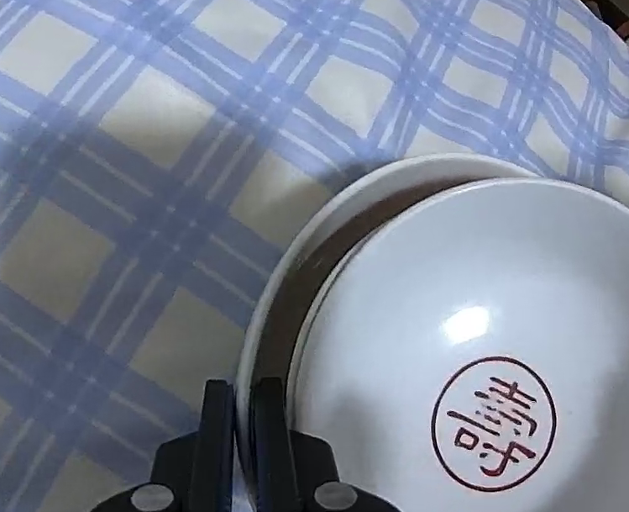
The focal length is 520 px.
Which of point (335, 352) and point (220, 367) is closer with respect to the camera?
point (335, 352)

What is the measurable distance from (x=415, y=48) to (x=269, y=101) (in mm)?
83

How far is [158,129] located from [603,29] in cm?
32.4

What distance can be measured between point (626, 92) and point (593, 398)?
9.21 inches

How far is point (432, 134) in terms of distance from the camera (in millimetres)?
205

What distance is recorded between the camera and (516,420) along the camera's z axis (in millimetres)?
145

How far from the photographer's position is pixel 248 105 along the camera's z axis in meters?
0.176

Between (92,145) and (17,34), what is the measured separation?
6.0 cm

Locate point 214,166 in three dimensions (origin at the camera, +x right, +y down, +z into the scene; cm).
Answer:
(-3.2, -2.9, 16.4)

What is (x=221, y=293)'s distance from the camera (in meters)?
0.153

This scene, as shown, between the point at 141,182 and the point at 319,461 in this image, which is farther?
the point at 141,182

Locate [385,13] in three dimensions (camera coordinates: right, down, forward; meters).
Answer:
(0.035, -0.111, 0.220)

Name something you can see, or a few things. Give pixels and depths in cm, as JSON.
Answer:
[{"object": "wider white bowl", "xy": [391, 188], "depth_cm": 13.7}, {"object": "blue-checked cloth", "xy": [3, 136], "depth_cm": 14.5}]

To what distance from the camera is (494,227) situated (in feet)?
0.426

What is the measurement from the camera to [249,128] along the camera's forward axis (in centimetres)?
17.3

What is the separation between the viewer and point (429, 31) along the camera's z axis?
0.227 meters

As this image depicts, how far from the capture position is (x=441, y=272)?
0.134m

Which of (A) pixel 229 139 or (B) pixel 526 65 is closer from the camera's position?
(A) pixel 229 139
